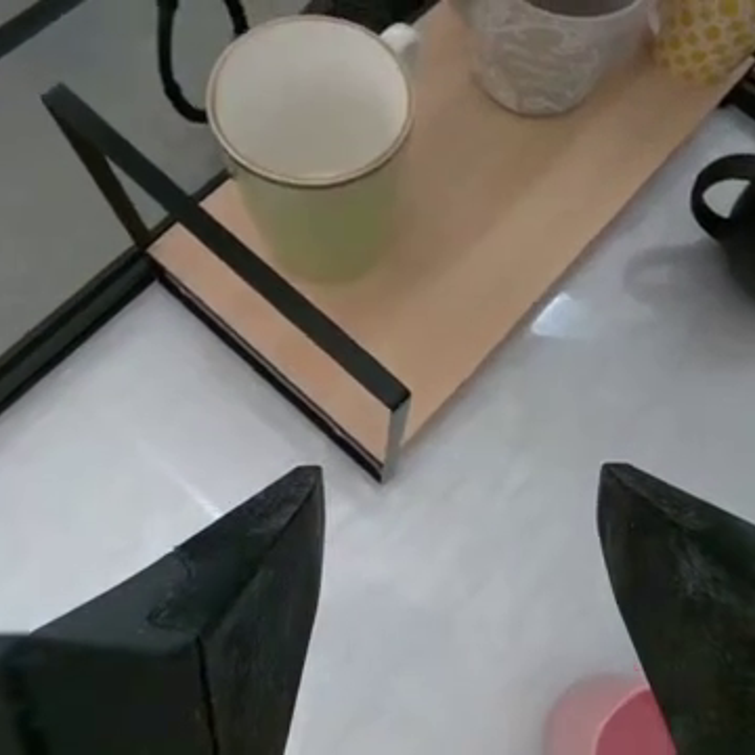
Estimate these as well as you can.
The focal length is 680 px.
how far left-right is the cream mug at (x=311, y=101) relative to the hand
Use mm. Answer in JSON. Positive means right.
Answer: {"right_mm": -55}
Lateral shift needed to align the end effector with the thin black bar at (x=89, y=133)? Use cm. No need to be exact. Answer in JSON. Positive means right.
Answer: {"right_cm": -14}
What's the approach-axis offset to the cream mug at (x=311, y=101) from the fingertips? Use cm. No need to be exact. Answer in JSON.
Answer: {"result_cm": 25}
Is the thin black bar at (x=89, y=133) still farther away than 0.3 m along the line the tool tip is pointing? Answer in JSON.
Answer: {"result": false}
